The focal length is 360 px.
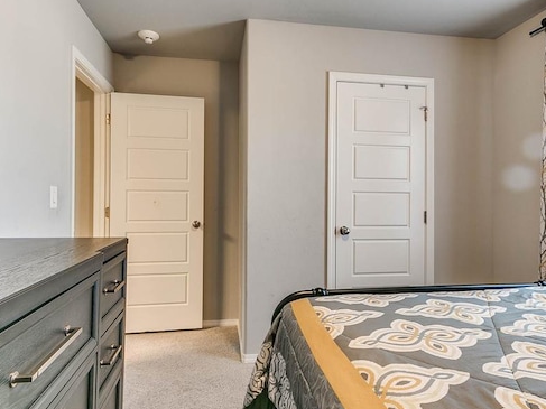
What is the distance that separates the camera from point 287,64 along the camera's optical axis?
2728 millimetres

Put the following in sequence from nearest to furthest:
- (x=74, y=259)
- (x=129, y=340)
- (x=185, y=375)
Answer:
(x=74, y=259), (x=185, y=375), (x=129, y=340)

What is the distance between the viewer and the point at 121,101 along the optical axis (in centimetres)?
332

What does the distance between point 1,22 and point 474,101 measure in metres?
3.17

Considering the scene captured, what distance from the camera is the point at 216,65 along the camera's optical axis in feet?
11.8

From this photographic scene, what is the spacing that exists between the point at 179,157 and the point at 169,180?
0.24 meters

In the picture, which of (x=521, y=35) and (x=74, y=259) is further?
(x=521, y=35)

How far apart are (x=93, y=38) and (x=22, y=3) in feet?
3.72

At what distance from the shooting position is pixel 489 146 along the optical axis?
2959mm

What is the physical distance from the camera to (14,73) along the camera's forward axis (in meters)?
1.69

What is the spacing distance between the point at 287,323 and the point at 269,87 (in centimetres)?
191

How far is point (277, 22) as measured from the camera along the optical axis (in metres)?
2.71

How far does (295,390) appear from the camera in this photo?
3.34 feet

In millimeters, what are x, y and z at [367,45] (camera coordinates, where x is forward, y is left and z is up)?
(2826, -760, 1280)

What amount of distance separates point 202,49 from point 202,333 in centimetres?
257

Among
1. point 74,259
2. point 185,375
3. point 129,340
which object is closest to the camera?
point 74,259

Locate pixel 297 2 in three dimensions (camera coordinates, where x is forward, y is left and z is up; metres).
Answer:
(2.44, -0.17, 1.39)

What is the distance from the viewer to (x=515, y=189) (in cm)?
272

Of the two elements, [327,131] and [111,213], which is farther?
[111,213]

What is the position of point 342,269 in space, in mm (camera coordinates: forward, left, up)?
(2821, -549, -507)

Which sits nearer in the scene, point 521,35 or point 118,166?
point 521,35

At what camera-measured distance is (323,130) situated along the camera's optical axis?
2.79 metres

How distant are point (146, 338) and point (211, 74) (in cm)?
251
